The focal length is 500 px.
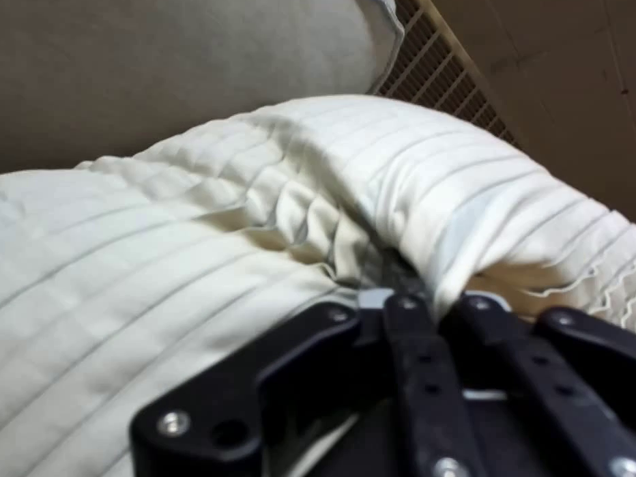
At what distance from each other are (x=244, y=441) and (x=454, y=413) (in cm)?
3.5

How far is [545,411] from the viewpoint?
8.3 centimetres

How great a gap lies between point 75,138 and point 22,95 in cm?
3.0

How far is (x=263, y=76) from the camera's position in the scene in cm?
27.4

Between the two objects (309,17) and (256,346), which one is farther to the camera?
(309,17)

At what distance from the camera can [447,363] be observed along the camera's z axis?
96mm

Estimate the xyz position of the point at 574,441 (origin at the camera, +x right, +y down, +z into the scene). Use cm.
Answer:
(3.7, 3.0, 7.4)

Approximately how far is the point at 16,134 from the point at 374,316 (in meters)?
0.199

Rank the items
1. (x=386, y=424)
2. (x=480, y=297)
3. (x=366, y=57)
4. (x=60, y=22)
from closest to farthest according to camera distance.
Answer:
1. (x=386, y=424)
2. (x=480, y=297)
3. (x=60, y=22)
4. (x=366, y=57)

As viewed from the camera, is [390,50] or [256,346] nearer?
[256,346]

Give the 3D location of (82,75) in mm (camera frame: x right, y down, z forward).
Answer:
(-108, -75, 228)

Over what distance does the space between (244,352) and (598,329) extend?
80 mm

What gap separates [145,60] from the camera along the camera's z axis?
234 mm

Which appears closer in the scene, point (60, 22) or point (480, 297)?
point (480, 297)

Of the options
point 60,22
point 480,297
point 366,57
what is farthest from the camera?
point 366,57

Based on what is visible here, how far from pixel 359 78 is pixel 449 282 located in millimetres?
222

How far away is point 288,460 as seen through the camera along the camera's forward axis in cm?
10.7

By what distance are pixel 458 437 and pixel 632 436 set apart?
0.027 m

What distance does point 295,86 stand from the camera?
0.291 m

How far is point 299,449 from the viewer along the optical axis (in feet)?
0.363

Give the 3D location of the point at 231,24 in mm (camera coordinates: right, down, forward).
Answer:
(-43, -106, 247)

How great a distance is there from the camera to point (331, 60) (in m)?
0.298

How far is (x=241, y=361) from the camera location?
0.103m
